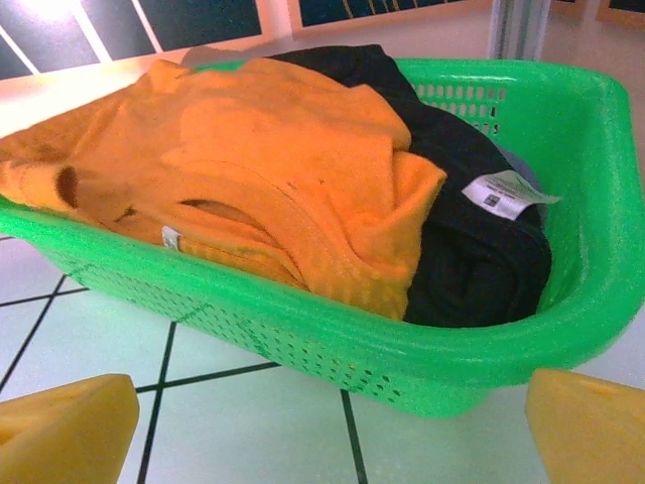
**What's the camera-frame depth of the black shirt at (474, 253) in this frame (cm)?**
It's roughly 18.0 centimeters from the lens.

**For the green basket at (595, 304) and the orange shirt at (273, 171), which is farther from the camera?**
It's the orange shirt.

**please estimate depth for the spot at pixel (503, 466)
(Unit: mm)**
About 168 millimeters from the camera.

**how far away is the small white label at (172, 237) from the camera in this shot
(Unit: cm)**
The depth is 18.0 centimeters.

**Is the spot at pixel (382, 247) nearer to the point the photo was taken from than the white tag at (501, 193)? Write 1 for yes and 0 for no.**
1

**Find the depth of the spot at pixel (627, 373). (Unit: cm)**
Looks like 19.2 centimeters.

